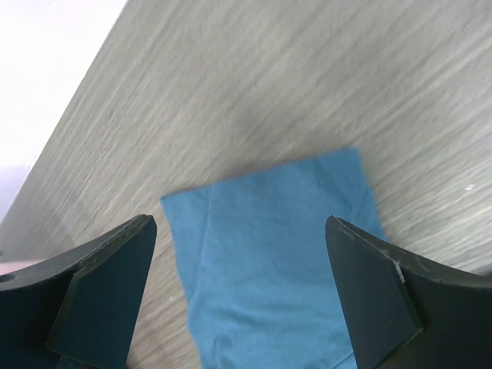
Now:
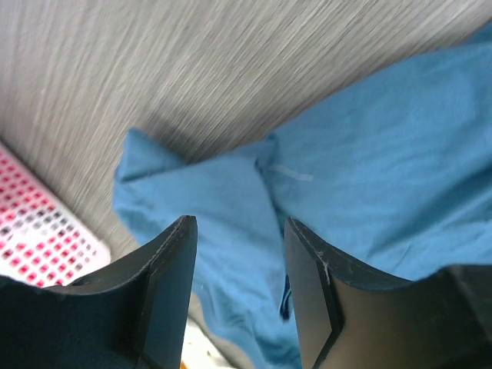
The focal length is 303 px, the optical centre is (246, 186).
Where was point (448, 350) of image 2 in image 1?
on the gripper
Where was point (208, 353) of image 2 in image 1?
out of view
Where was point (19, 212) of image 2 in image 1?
out of view
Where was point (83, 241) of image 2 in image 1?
out of view
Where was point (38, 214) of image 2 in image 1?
out of view
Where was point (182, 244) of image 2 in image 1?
on the gripper
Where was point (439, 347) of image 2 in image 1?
on the gripper
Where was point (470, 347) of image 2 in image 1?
on the gripper
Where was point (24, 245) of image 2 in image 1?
out of view
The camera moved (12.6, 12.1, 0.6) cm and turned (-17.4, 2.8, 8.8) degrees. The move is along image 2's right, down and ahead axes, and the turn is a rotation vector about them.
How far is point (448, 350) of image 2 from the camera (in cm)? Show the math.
In image 1: it moves with the camera, so can't triangulate
Depth ~ 3.7 cm
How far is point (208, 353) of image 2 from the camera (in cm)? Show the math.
In image 1: out of view, so can't triangulate
Depth ~ 38.8 cm
